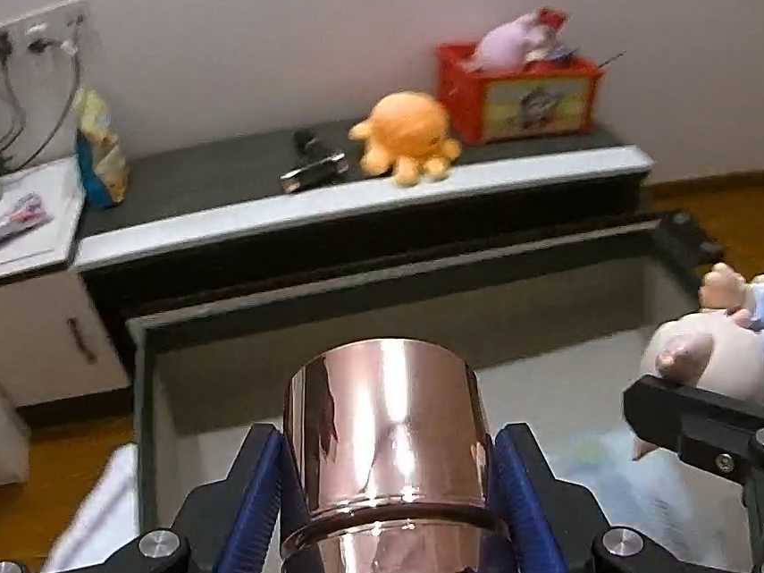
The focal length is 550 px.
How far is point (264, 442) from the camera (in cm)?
10.1
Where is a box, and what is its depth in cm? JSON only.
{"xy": [533, 100], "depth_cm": 108.1}
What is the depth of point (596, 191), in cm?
107.9
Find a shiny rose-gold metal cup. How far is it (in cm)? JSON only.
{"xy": [395, 540], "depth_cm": 8.3}
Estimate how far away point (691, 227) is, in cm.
155.6
